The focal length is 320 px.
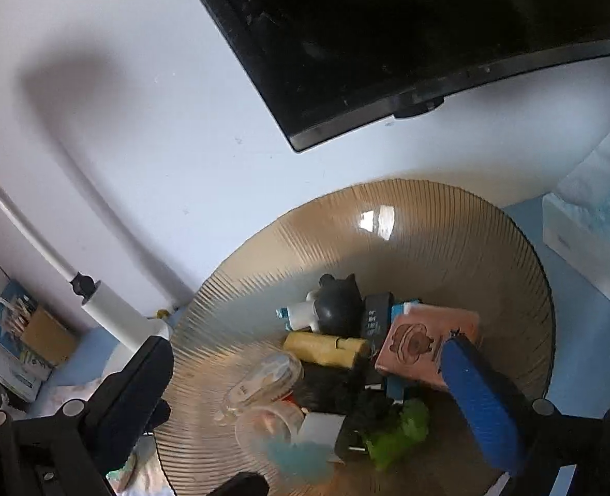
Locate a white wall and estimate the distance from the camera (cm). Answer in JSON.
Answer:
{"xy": [136, 35], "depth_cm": 20.5}

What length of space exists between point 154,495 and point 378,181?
363mm

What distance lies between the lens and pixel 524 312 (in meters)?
0.140

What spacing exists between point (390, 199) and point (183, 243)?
239 mm

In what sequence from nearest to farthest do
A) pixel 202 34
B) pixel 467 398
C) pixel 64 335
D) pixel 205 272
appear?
1. pixel 467 398
2. pixel 202 34
3. pixel 205 272
4. pixel 64 335

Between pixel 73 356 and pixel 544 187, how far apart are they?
0.837 m

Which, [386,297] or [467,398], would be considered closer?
[467,398]

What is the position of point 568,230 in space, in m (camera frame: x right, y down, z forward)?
(0.190, -0.011, 0.174)

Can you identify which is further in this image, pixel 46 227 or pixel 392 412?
pixel 46 227

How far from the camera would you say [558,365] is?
0.150 meters

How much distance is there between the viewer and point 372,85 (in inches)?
4.76

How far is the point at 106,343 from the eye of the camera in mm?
493

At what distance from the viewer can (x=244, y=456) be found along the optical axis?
0.634 ft

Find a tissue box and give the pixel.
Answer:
(601, 227)

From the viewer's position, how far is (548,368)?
0.101 meters

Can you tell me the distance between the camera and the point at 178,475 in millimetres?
164

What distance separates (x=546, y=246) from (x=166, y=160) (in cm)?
35.6

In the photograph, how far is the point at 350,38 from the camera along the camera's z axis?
0.111 metres

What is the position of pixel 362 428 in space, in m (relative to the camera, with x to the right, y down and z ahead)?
(0.034, 0.107, 0.168)
